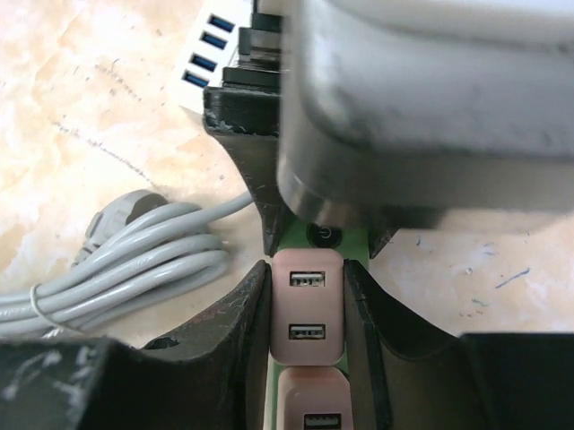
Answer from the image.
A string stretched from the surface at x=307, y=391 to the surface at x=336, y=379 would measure 10 millimetres.
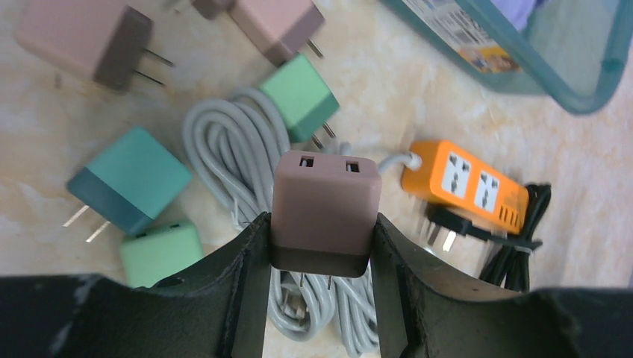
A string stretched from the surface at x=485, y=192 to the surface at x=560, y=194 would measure 230 millimetres.
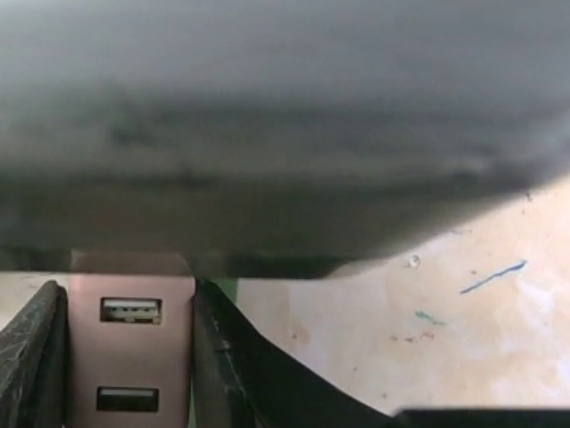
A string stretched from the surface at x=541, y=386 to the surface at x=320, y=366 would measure 77 millimetres.
